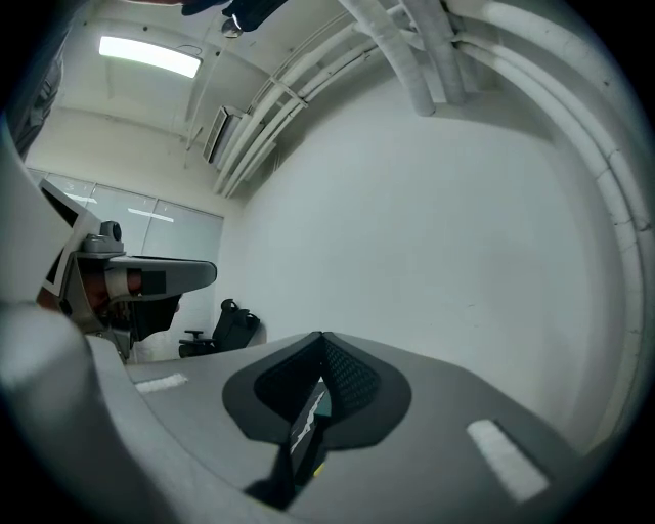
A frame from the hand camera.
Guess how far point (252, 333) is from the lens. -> 113 cm
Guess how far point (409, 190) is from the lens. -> 60 cm
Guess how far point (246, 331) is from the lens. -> 116 cm
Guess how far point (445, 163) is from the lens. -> 50 cm
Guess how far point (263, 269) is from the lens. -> 134 cm
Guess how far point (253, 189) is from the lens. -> 203 cm
